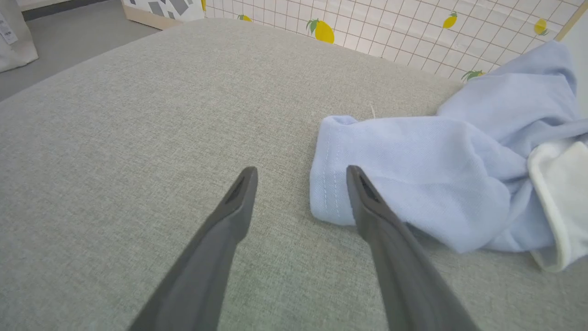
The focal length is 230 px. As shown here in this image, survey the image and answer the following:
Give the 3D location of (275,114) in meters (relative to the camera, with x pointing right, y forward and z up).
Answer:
(-0.016, 0.217, 0.041)

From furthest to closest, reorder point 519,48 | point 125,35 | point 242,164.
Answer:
point 125,35 → point 519,48 → point 242,164

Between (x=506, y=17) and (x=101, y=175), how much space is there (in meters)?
0.915

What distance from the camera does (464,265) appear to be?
140mm

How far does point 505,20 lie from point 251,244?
0.860 m

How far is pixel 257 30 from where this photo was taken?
14.45 inches

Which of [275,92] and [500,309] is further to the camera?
[275,92]

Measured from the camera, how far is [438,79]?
0.322 meters

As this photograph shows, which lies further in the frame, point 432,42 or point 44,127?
point 432,42

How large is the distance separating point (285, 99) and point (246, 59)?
9.7 centimetres

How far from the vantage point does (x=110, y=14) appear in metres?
1.158

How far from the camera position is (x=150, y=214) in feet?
0.478

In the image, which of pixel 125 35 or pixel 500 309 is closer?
pixel 500 309

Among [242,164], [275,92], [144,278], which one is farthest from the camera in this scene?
[275,92]

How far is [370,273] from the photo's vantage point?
13.3cm

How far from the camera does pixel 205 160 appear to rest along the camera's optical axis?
6.93 inches

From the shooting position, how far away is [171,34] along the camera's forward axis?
1.058 feet

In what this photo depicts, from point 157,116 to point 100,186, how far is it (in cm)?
7.6

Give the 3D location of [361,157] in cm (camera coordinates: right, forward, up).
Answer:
(4.5, 14.7, 0.0)

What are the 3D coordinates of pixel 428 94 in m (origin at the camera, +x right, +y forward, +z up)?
(0.170, 0.281, 0.079)

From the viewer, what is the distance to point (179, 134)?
0.627 ft

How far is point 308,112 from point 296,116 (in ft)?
0.047

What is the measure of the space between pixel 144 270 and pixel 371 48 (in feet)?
2.788
